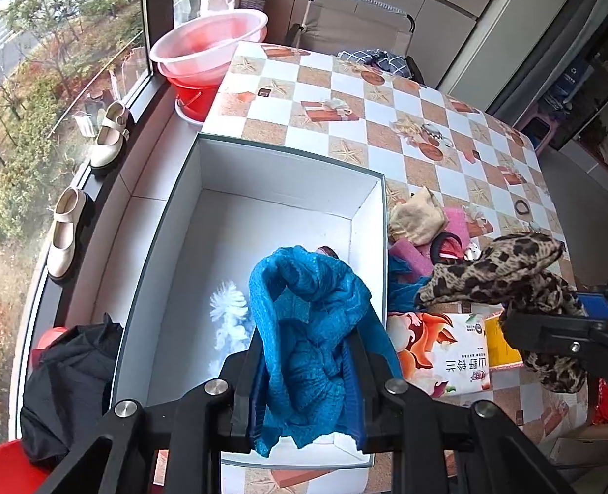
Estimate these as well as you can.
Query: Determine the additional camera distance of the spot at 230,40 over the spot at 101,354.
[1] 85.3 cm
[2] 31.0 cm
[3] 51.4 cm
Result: 3
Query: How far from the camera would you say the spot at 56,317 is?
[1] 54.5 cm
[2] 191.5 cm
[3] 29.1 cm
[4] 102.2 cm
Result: 1
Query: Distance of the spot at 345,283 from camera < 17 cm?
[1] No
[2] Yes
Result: 2
